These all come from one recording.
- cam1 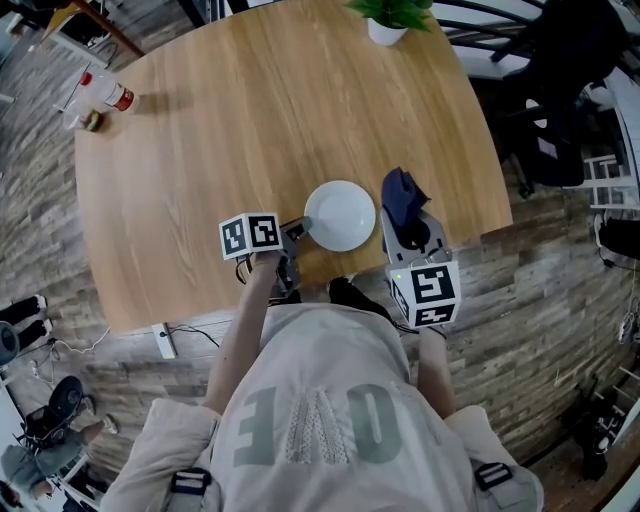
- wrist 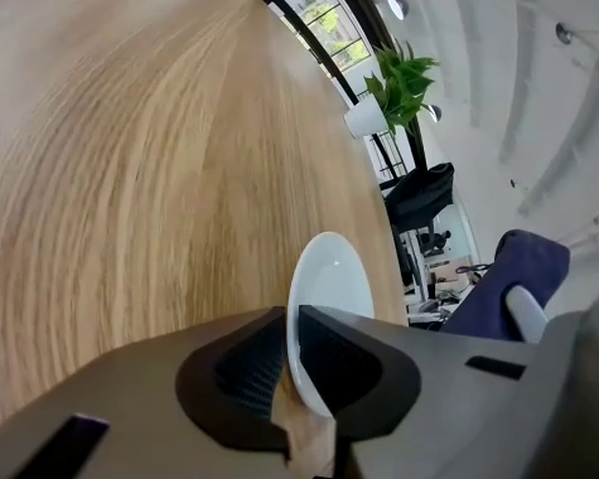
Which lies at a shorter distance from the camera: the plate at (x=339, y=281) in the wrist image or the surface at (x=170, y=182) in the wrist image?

surface at (x=170, y=182) in the wrist image

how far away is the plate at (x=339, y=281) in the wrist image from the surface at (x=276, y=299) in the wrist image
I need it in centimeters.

7.6

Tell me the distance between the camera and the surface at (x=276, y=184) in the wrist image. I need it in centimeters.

13.9

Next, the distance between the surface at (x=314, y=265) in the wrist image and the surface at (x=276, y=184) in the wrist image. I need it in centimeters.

6.9

